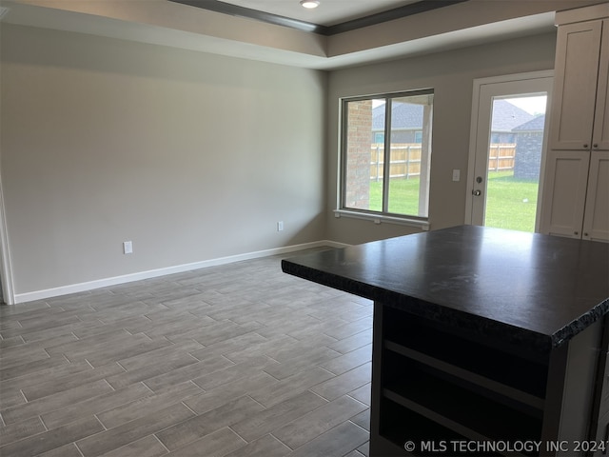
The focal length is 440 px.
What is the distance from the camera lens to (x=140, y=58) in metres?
4.39

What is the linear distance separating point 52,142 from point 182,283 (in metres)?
1.79

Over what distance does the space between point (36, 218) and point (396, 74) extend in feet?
13.4

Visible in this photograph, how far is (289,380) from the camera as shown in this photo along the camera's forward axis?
8.69 ft

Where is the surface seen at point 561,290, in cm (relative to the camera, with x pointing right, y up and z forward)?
(77, -19, 132)

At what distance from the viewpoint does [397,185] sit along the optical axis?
5.57m

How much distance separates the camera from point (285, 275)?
4.82 meters

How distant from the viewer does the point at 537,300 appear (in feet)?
4.02

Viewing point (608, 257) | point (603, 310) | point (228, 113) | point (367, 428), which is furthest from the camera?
point (228, 113)

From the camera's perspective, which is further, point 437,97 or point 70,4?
point 437,97

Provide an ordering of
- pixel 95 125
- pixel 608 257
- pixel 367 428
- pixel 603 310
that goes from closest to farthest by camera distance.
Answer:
1. pixel 603 310
2. pixel 608 257
3. pixel 367 428
4. pixel 95 125

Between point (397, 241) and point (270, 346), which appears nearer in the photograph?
point (397, 241)

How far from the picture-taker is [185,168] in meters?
4.86

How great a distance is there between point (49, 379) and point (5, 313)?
4.76ft

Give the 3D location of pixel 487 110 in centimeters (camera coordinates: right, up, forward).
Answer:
(184, 118, 441)

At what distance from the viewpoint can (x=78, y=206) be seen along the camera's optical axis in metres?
4.20

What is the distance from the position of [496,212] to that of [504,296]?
11.5 feet

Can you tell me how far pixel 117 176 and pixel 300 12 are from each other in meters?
2.45

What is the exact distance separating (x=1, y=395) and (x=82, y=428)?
68 centimetres

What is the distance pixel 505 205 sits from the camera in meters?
4.38

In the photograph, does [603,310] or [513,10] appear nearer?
[603,310]

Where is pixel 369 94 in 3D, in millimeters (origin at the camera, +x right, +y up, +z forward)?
(822, 1686, 5531)

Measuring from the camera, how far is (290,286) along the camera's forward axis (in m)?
4.53
